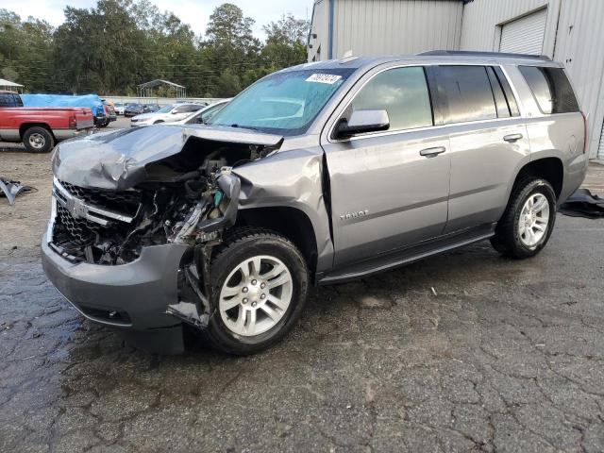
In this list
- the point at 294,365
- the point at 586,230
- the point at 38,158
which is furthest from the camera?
the point at 38,158

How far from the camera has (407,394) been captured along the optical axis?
2.59m

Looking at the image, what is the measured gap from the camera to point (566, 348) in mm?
3039

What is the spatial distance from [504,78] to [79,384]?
403cm

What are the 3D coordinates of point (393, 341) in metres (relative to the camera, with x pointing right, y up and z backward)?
(0.60, -0.75, -3.17)

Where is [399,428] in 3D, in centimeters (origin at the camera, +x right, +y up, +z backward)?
(47, -97, -232)

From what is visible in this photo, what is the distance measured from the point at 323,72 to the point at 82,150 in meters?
1.81

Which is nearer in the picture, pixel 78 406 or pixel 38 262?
pixel 78 406

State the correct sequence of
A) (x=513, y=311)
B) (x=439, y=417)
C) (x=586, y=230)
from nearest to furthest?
(x=439, y=417) < (x=513, y=311) < (x=586, y=230)

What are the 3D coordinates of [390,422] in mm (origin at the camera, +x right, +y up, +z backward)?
(432, -959, -2373)

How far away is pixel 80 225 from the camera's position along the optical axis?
3.04m

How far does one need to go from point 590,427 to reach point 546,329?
1053mm

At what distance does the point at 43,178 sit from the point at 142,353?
8340 millimetres

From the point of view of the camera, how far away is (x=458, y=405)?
2.49 m

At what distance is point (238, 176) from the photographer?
2738 mm

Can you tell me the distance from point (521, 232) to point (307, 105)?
2438 millimetres

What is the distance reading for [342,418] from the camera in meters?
2.40

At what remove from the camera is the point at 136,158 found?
2721mm

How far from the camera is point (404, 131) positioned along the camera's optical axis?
3531mm

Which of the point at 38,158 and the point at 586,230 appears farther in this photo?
the point at 38,158

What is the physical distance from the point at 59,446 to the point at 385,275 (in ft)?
9.44

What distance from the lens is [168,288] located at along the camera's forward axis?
2.57m

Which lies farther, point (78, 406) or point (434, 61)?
point (434, 61)
